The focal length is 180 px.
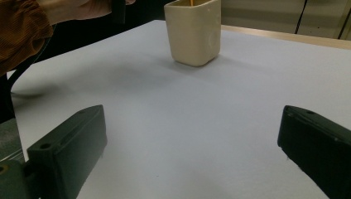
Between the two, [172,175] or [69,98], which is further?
[69,98]

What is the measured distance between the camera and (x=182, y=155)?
19.8cm

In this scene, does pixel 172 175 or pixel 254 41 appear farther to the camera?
pixel 254 41

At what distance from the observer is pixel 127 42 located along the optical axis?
1.730 feet

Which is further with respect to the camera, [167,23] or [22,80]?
[22,80]

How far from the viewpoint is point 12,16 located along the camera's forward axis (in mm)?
266

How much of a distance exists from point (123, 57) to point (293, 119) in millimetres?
422

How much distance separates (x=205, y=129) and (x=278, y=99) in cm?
11.3

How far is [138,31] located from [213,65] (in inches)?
14.35

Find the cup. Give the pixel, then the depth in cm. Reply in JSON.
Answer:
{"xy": [195, 33], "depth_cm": 30.5}

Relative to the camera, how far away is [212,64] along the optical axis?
0.351 metres

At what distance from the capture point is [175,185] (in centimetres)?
17.3

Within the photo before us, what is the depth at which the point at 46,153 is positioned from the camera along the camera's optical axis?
0.183 feet

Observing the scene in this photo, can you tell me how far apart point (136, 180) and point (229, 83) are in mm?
199

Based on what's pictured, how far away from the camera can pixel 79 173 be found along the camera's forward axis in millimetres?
69

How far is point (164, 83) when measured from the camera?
12.57 inches

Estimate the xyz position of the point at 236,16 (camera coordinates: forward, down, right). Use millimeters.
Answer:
(1483, -679, 507)

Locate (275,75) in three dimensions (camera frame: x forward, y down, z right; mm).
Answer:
(292, -38, 163)
